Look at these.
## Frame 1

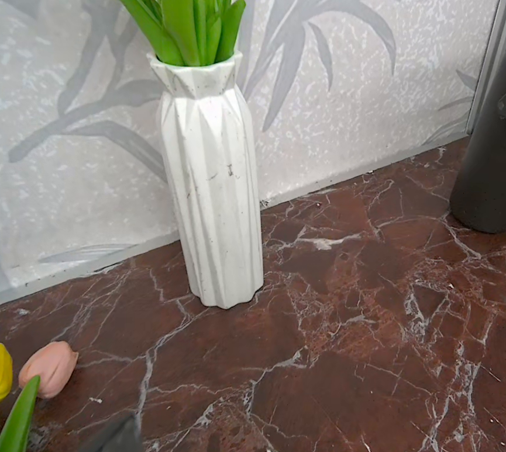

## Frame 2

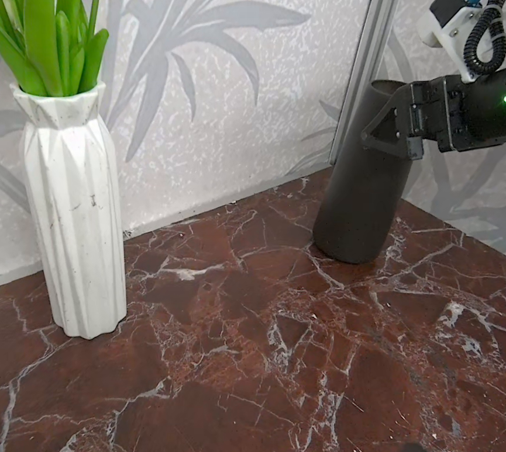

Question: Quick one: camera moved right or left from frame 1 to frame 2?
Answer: right

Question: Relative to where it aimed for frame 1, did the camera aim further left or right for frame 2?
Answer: right

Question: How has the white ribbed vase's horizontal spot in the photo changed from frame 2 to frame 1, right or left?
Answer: right

